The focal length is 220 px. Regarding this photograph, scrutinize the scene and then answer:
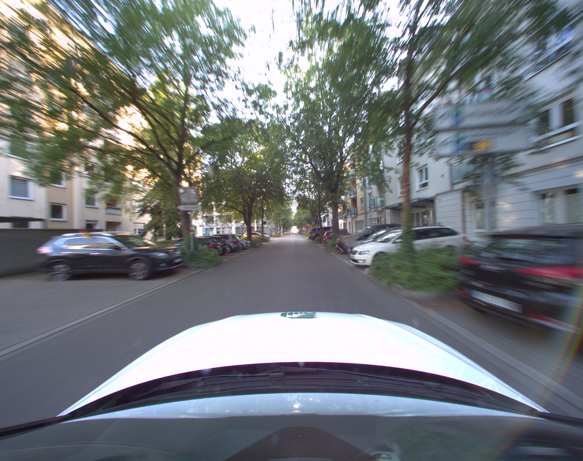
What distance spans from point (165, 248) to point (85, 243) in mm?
3770

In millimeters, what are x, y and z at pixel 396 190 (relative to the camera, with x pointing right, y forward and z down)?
(8959, 19379, -3424)

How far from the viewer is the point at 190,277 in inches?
327

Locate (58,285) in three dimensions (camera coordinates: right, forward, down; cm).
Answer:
(-748, 688, 175)

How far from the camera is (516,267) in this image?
279 cm

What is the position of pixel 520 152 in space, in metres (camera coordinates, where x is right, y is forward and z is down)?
(4.78, 4.64, -1.62)

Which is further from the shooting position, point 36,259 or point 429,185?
point 429,185

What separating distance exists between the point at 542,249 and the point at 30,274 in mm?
14875

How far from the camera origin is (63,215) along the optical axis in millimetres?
19255

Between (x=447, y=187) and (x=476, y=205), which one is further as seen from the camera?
(x=447, y=187)

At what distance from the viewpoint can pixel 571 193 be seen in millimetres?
7305

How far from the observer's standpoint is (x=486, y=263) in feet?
10.3

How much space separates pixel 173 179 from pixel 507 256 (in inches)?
452

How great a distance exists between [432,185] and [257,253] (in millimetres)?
12869

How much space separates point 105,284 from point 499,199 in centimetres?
1568

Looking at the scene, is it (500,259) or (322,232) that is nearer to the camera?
(500,259)

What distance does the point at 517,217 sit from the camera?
351 inches

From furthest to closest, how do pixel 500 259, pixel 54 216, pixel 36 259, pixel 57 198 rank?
pixel 54 216 → pixel 57 198 → pixel 36 259 → pixel 500 259

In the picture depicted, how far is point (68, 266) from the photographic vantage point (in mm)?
7661

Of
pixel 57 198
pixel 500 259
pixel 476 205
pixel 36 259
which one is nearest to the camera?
pixel 500 259

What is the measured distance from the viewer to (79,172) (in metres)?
9.46

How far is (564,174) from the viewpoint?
7.29 m

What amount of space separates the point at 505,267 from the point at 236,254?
15.9 m
